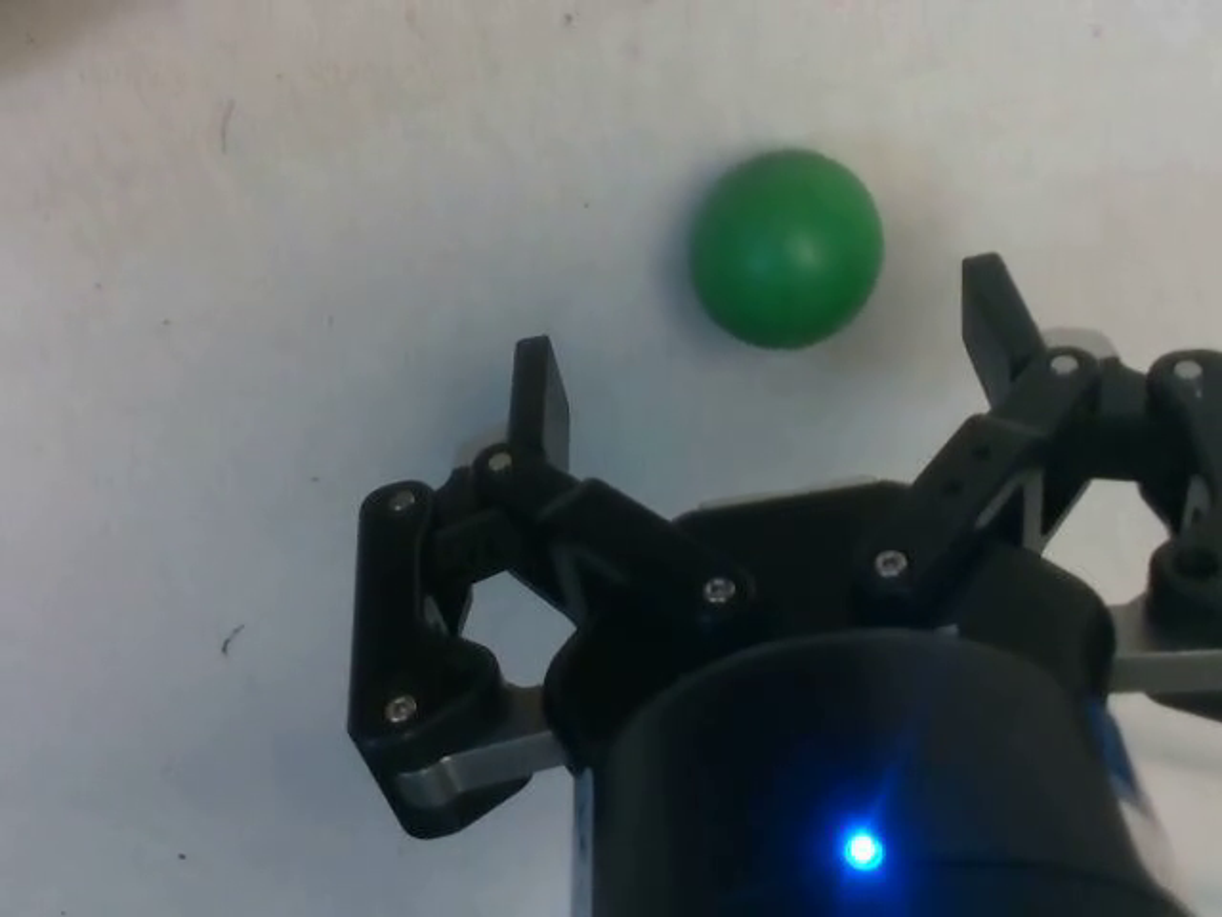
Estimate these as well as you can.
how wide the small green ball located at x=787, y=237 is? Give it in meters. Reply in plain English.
The small green ball located at x=787, y=237 measures 0.042 m across.
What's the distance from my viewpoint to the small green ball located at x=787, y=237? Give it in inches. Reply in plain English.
The estimated depth of the small green ball located at x=787, y=237 from the camera is 9.7 in.
